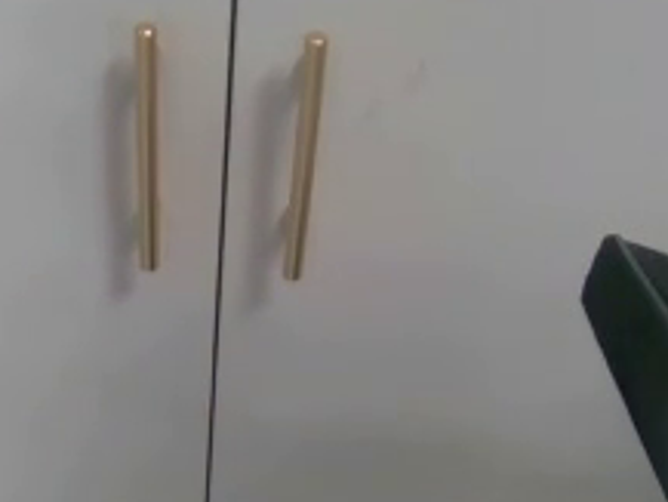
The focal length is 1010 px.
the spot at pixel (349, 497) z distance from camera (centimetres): 70.2
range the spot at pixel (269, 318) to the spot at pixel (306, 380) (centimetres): 5.8
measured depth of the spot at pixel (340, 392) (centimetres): 63.4
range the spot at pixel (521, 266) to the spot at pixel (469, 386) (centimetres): 9.9
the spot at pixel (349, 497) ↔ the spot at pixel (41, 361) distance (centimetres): 24.0
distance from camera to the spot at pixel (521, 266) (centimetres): 57.7
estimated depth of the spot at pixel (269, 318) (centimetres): 59.2
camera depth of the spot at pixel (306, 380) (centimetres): 62.7
